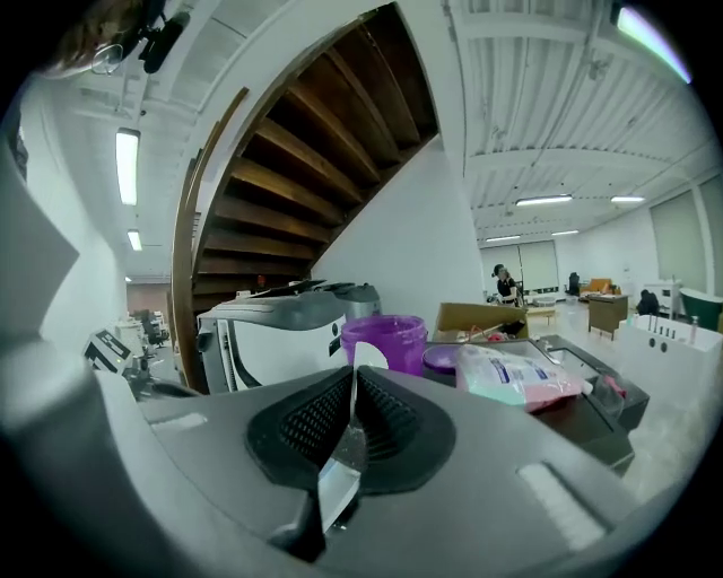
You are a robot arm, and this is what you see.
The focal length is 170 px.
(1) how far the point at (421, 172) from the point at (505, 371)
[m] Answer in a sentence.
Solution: The direct distance between the point at (421, 172) and the point at (505, 371) works out to 1.751m.
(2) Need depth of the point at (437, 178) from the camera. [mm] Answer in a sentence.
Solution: From the lens, the point at (437, 178) is about 1376mm away.
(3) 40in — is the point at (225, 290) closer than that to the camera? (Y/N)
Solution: N
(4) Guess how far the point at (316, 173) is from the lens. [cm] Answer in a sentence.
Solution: The depth of the point at (316, 173) is 108.1cm.
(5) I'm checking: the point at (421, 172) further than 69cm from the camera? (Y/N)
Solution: Y
